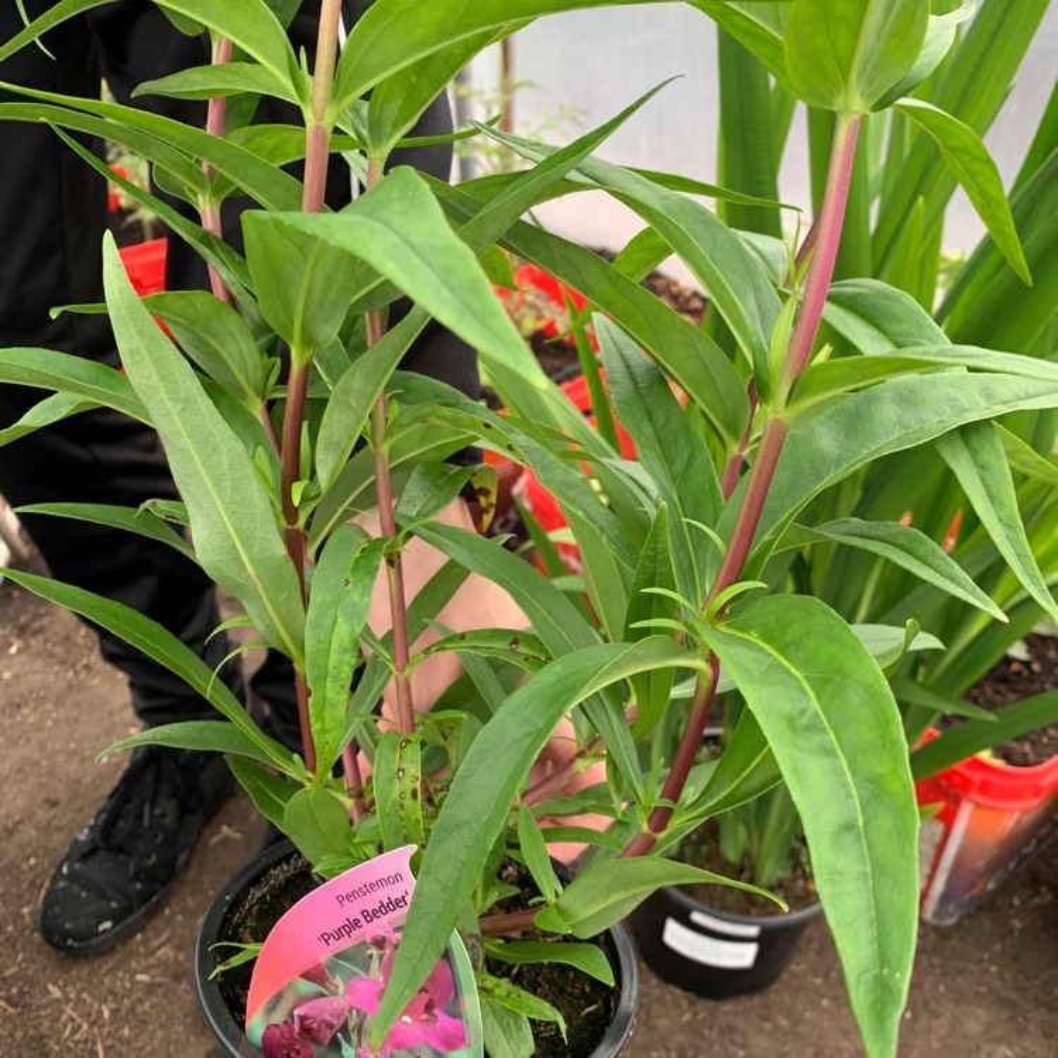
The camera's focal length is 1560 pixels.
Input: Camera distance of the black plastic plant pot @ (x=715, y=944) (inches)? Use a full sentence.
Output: From the viewpoint of this photo, the black plastic plant pot @ (x=715, y=944) is 44.4 in away.
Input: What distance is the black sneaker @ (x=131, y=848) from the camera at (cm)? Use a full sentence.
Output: Seen from the camera, the black sneaker @ (x=131, y=848) lies at a depth of 125.6 cm.
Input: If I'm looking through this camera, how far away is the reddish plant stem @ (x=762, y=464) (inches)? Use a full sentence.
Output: The reddish plant stem @ (x=762, y=464) sits 26.6 in from the camera.
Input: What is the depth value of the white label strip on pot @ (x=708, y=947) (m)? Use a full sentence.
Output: The white label strip on pot @ (x=708, y=947) appears at a camera distance of 1.132 m.
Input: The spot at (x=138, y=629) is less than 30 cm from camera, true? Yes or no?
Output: no
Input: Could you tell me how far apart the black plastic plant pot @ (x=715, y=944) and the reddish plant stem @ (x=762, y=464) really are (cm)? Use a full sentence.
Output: The segment joining the black plastic plant pot @ (x=715, y=944) and the reddish plant stem @ (x=762, y=464) has a length of 56.0 cm.
